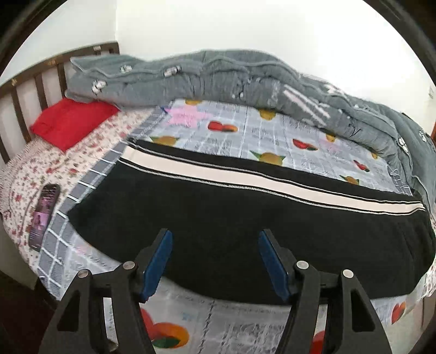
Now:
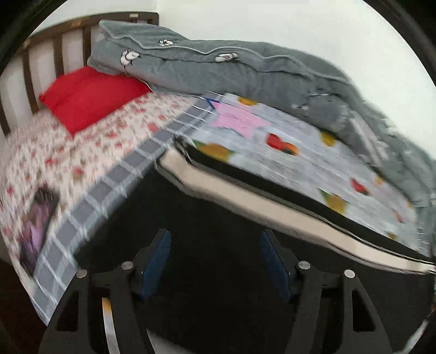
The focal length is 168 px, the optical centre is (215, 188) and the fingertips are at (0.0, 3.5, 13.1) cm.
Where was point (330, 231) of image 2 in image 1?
[265, 181]
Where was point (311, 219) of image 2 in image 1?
[242, 174]
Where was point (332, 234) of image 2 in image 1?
[266, 183]
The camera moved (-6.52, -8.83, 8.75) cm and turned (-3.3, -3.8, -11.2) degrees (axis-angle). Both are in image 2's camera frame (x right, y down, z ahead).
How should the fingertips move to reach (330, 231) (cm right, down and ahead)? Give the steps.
Match in image 1: (265, 181)
Lens distortion: too large to triangulate
Estimated depth ≈ 19.6 cm
Right of the camera ≈ 16.7 cm
Down from the camera ≈ 6.2 cm
From the fingertips = (right, down, depth) − fingertips = (16.7, 6.2, 19.6) − (0.0, 3.5, 13.1) = (16.7, 2.7, 6.5) cm
Is that point where the fingertips would close? no
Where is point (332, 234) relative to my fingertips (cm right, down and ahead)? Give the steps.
Match in image 1: (266, 183)
Lens distortion: too large to triangulate
Estimated depth ≈ 19.3 cm
Right of the camera ≈ 16.8 cm
Down from the camera ≈ 6.6 cm
From the fingertips = (right, down, depth) − fingertips = (16.8, 6.6, 19.3) − (0.0, 3.5, 13.1) = (16.8, 3.1, 6.2) cm
Is that point where the fingertips would close? no
